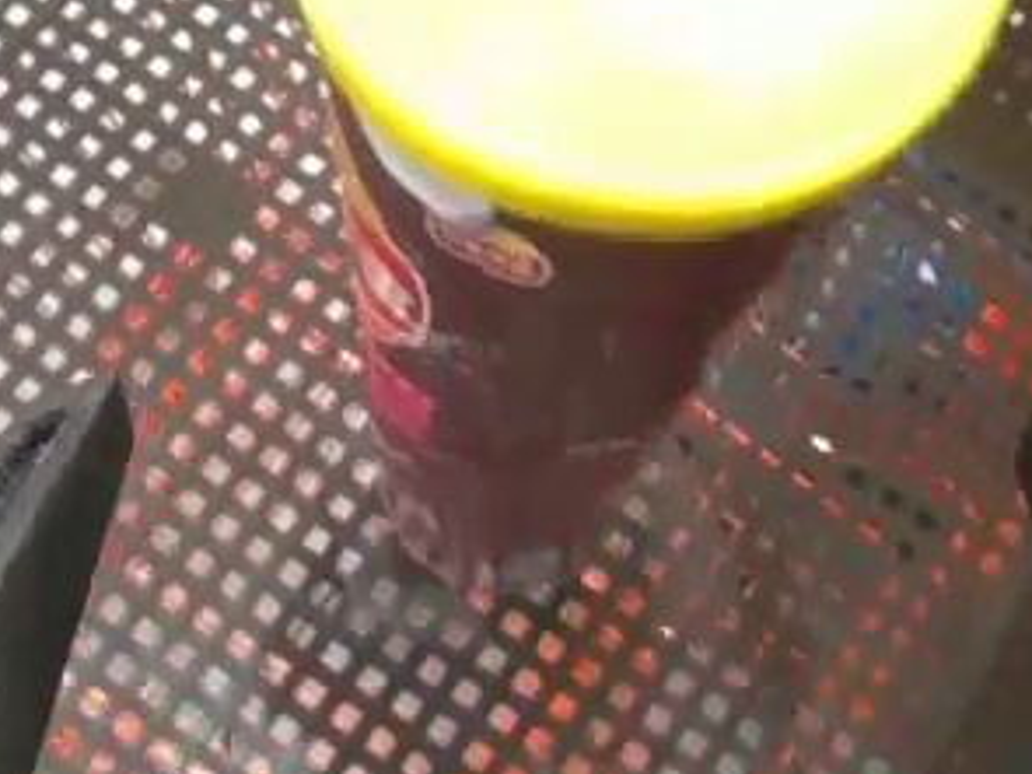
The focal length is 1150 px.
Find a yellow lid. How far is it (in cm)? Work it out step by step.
Pixel: (648, 33)
Edge pixels: (320, 42), (988, 42)
Size in pixels = 988 - 320 = 668 px
True size ≈ 6.7 cm
Distance = focal length * true size / size in pixels = 1150 * 6.7 / 668 = 11.5 cm
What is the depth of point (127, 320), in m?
0.312
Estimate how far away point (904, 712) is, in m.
0.297
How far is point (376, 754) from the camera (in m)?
0.288
